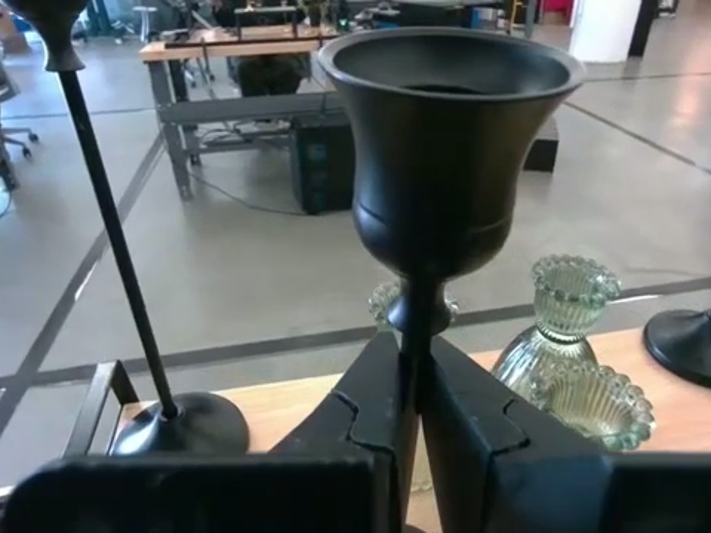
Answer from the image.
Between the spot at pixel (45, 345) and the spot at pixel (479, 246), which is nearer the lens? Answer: the spot at pixel (479, 246)
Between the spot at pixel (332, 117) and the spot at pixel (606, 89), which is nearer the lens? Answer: the spot at pixel (332, 117)
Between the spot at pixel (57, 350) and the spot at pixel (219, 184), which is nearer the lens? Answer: the spot at pixel (57, 350)
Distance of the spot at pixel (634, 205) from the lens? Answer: about 2.62 m
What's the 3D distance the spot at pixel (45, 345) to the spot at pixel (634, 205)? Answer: about 2.92 m
